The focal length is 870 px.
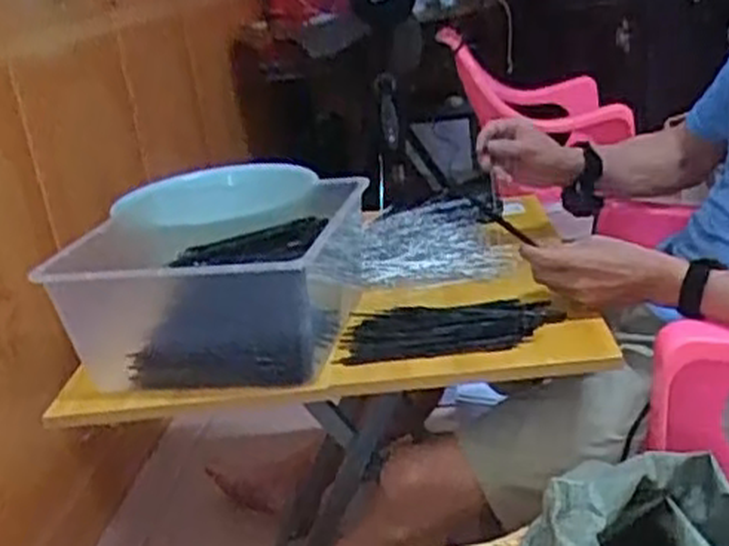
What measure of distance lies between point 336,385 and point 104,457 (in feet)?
2.323

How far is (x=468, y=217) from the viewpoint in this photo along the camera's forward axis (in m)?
1.109

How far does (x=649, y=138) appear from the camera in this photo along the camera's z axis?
1140 mm

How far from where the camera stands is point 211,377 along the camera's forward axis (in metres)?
0.873

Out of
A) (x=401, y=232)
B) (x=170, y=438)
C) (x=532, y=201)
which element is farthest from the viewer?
(x=170, y=438)

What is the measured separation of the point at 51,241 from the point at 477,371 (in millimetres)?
839

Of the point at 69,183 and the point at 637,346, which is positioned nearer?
the point at 637,346

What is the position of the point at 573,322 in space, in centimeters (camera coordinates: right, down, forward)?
(21.8, 5.2, 89.5)

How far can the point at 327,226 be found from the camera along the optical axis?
1.010 meters

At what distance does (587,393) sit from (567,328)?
9.9 centimetres

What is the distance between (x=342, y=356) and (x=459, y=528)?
0.248 meters

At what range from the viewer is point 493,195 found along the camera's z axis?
1.153m

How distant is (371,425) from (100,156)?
2.425 ft

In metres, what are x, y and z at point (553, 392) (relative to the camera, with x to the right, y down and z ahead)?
(0.210, 0.133, 0.962)

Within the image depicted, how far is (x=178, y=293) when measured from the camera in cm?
79.8

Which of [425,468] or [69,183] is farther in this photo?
[69,183]

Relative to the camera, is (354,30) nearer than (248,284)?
No

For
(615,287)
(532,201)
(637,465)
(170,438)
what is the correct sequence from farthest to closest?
(170,438) → (532,201) → (615,287) → (637,465)

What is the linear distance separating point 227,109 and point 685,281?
134.6cm

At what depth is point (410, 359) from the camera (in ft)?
2.868

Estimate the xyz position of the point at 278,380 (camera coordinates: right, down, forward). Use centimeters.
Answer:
(-8.5, 10.6, 85.8)

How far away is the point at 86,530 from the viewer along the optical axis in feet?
4.677

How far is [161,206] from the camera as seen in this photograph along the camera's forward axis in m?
1.172
